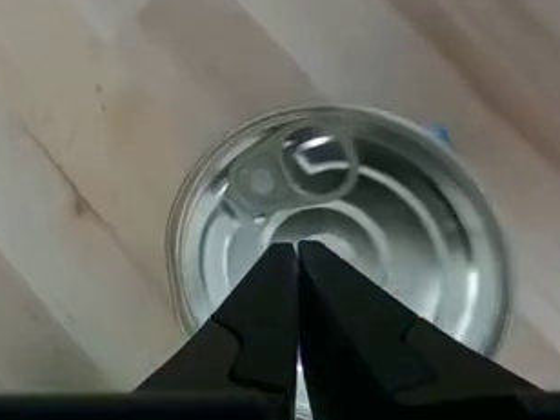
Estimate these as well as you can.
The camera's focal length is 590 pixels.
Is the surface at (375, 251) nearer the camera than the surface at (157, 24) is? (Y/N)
Y.
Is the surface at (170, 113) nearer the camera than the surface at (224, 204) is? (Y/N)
N.
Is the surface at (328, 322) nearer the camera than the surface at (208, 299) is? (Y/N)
Y.
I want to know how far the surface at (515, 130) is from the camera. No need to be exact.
Roughly 17 cm.
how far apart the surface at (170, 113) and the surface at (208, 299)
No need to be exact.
Roughly 7 cm in a straight line.
